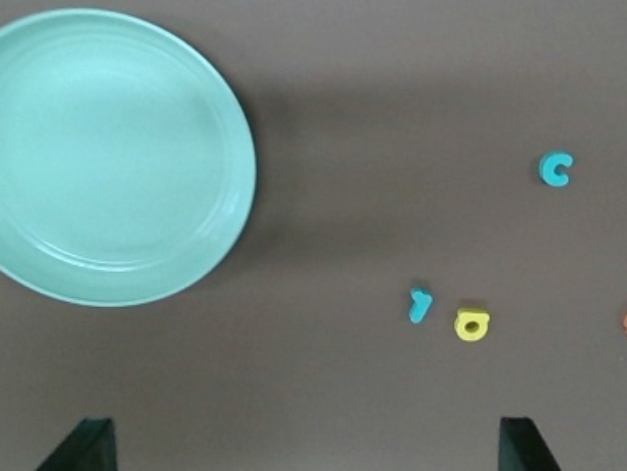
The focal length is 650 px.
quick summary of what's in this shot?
A wrist-camera view looks down on a grey-brown surface with a mint-green plate, a few small colourful letter-shaped pieces, and two dark gripper fingers at the bottom edge.
Which is the far one, the green plate near (x=96, y=158) or pixel (x=165, y=413)?
Pixel (x=165, y=413).
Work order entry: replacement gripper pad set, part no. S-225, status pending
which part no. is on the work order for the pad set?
The part number on the work order is S-225.
Does pixel (x=528, y=270) fall at a range of less than 40 centimetres from the camera?
No.
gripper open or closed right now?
Open, fingers spread apart
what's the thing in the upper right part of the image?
It's a small blue piece shaped like the letter C.
